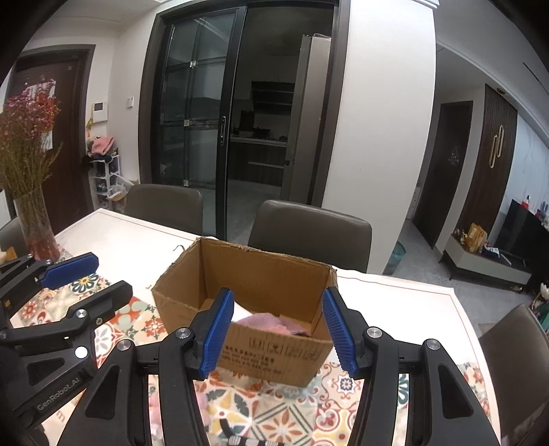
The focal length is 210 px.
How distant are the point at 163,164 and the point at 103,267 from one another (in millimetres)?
1471

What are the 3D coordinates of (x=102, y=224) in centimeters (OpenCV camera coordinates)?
(-66.9, -4.4, 60.3)

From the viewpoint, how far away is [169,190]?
669mm

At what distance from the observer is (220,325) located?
90mm

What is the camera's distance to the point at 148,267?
0.47 m

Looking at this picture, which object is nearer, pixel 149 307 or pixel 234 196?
pixel 149 307

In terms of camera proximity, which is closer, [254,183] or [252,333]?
[252,333]

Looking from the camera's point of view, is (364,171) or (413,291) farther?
(364,171)

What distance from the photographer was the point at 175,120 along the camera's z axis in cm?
137.7

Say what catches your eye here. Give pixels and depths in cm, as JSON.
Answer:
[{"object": "pink-purple cloth", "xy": [268, 323], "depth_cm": 32.0}, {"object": "tabletop", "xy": [137, 247], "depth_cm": 53.0}]

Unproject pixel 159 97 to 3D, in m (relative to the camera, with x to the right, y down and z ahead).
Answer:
(-0.986, -1.162, 1.277)

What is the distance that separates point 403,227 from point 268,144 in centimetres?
242.0

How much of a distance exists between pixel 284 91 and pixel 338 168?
2439 millimetres

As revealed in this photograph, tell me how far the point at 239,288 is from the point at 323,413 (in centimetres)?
26.8

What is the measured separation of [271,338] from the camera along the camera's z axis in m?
0.21

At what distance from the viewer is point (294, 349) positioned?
21.0 centimetres

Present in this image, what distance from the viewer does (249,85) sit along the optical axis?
278.8 centimetres

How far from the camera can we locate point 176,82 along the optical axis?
1.21m
